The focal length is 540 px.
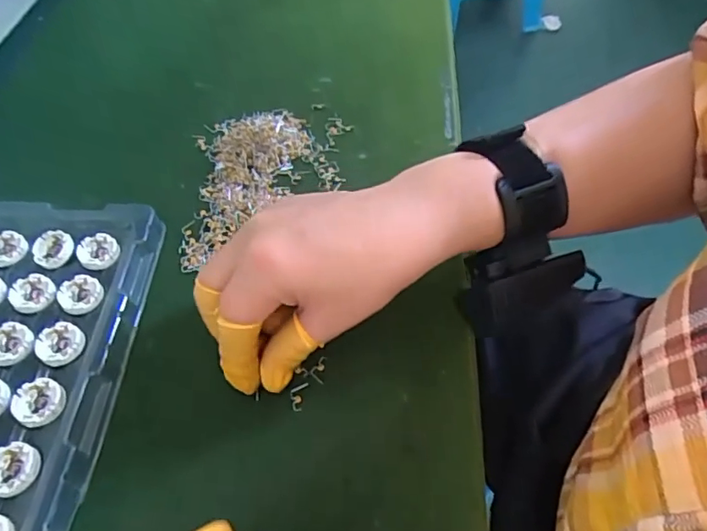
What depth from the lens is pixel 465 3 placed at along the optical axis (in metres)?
1.670

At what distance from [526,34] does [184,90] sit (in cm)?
177.9

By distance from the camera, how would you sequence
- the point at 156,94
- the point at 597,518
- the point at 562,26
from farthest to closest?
the point at 562,26 → the point at 156,94 → the point at 597,518

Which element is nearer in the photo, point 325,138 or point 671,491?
point 671,491

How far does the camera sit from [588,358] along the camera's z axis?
15.01 inches

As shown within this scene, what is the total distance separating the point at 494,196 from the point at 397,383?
0.106m

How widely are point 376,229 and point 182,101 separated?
30.0 centimetres

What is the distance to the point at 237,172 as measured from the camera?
369 mm

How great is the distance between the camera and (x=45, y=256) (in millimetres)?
320

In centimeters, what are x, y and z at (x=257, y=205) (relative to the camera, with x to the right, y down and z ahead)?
(-6.1, -3.9, 34.8)

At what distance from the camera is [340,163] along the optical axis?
0.381m

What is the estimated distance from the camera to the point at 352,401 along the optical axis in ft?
0.904

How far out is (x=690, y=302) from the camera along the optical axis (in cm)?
19.8

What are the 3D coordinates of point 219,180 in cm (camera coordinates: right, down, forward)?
(-9.1, -5.8, 36.9)

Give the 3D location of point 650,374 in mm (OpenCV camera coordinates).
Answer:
(107, 40, 196)

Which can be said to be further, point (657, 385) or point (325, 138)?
point (325, 138)

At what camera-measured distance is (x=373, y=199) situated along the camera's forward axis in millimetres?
247

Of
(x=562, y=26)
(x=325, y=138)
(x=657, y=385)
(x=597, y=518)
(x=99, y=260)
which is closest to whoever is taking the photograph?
(x=657, y=385)

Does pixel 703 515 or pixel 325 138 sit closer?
pixel 703 515

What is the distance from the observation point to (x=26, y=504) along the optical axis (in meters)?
0.239

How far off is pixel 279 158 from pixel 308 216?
0.495 ft

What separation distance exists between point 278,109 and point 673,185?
0.906 feet

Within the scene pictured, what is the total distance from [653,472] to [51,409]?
0.854ft
